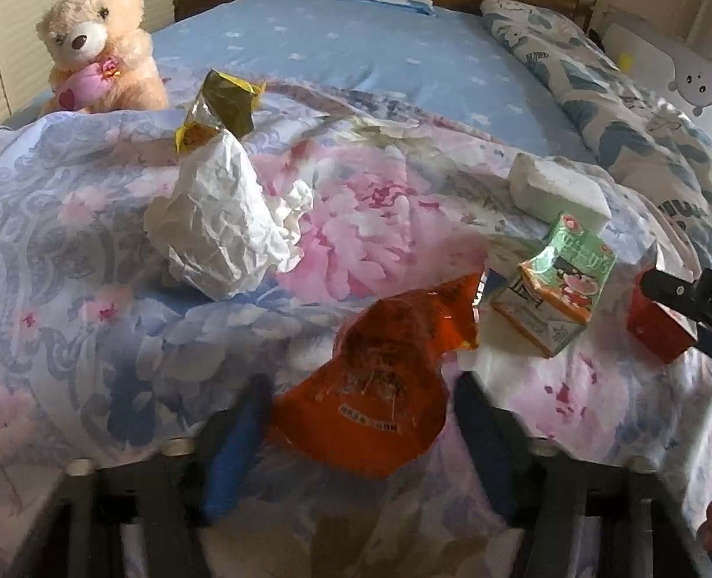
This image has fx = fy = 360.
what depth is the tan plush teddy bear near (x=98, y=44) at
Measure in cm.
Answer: 23.3 centimeters
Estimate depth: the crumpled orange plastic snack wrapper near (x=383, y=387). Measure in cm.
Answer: 11.0 centimeters
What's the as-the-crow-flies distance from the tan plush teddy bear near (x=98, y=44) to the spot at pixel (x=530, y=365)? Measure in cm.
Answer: 46.7 centimeters
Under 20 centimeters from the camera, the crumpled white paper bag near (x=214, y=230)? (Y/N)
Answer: Y
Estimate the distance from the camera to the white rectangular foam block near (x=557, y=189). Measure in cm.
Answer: 22.1 centimeters
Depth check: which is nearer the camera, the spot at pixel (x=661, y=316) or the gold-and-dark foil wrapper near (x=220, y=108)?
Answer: The spot at pixel (x=661, y=316)
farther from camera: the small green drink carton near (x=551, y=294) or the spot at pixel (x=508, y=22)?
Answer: The spot at pixel (x=508, y=22)
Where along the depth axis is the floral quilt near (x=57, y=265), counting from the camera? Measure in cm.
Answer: 15.8 centimeters
